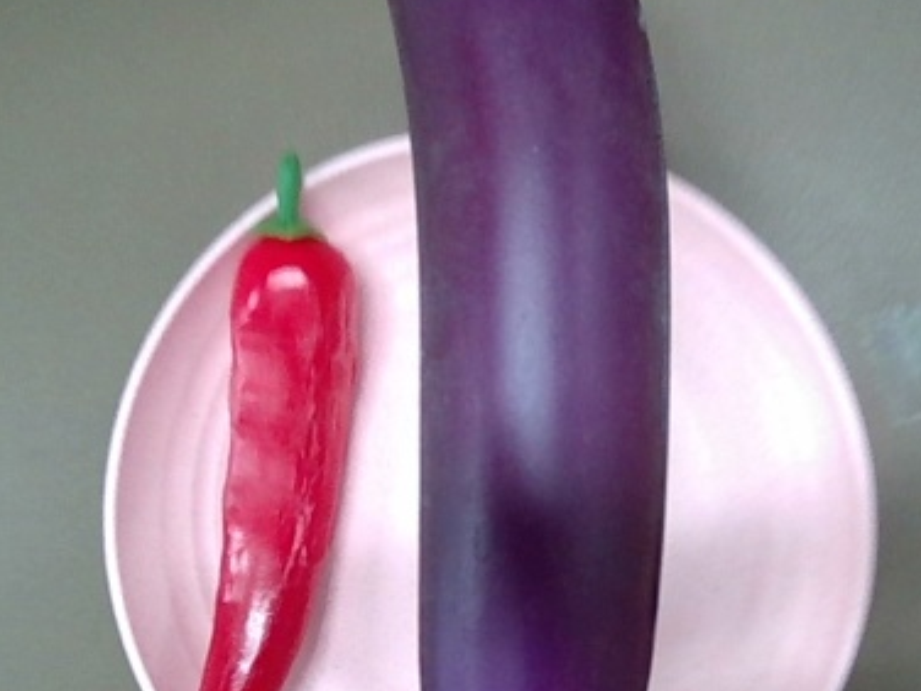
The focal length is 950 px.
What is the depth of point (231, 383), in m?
0.247
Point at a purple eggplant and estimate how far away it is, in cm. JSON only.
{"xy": [530, 99], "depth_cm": 10.8}
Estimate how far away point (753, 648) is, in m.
0.242
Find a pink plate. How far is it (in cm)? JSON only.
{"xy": [770, 535], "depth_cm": 24.3}
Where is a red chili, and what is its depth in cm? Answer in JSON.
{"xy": [292, 307], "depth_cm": 24.0}
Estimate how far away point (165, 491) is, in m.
0.258
